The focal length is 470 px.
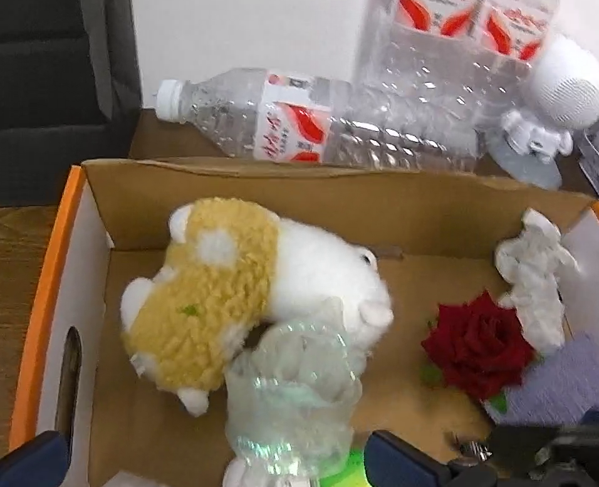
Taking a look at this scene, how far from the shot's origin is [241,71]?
12.34 inches

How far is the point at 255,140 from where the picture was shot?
0.312 m

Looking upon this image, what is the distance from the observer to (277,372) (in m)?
0.176

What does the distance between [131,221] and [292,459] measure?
160 mm

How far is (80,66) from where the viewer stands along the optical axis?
22.3cm

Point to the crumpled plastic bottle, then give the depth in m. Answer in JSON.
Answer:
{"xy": [292, 394], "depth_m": 0.174}

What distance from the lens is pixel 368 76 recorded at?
363 millimetres

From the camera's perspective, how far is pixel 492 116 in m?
0.376

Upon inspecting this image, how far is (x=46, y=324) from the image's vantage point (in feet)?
0.540

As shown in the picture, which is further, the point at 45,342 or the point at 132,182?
the point at 132,182

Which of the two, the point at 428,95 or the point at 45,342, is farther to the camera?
the point at 428,95

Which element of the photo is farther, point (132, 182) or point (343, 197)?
point (343, 197)

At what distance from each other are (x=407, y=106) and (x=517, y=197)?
97 mm

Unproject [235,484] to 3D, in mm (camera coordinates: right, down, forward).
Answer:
(-26, 107, 189)

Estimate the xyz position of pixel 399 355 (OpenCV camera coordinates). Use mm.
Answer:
(58, 61, 257)

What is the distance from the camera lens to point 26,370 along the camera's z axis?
14.7 cm

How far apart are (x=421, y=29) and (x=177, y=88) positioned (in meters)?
0.178

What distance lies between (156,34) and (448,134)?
231mm
